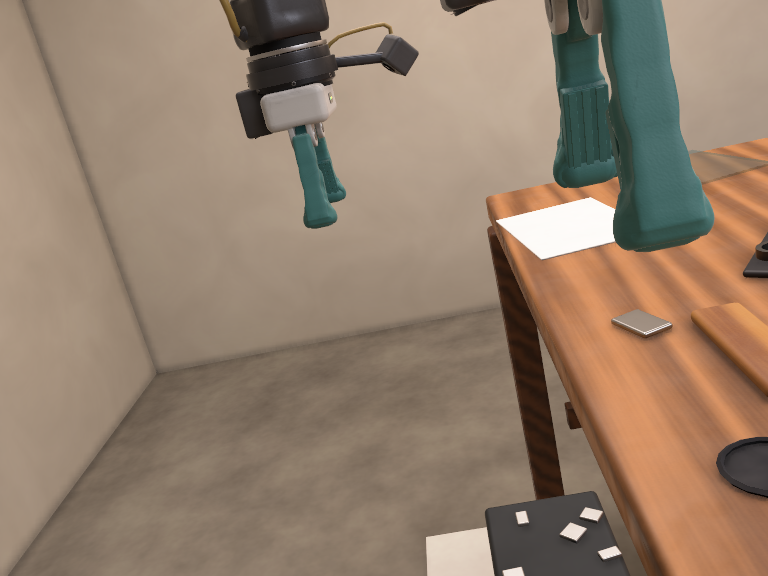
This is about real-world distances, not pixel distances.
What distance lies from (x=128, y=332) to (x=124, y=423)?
0.396 meters

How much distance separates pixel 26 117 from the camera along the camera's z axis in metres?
2.447

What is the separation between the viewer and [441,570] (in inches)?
61.70

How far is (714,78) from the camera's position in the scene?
258.4cm

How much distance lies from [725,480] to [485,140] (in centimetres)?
229.7

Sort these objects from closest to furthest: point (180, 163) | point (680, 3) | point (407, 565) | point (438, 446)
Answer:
point (407, 565), point (438, 446), point (680, 3), point (180, 163)

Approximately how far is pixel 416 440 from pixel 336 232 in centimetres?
102.1

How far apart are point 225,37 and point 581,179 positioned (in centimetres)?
255.6

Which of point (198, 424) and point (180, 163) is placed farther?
point (180, 163)

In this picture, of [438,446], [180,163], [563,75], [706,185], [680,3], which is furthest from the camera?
[180,163]

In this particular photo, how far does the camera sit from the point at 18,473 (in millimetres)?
2040

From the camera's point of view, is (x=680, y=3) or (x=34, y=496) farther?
(x=680, y=3)

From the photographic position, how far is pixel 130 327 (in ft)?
9.510

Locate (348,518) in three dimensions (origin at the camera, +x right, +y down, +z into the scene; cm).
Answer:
(-9.0, 58.5, 182.0)

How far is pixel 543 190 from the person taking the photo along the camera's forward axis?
4.480ft

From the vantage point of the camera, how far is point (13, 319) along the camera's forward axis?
84.93 inches

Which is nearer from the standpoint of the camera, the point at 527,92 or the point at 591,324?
the point at 591,324

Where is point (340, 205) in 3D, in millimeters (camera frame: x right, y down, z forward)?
(-169, -320, 2783)

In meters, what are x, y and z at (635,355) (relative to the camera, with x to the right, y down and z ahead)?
(0.241, 0.065, 0.687)

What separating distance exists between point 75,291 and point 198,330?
0.569m

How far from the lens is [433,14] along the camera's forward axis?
2541 millimetres

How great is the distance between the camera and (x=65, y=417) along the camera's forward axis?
2324 millimetres

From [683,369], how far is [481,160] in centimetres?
214.0
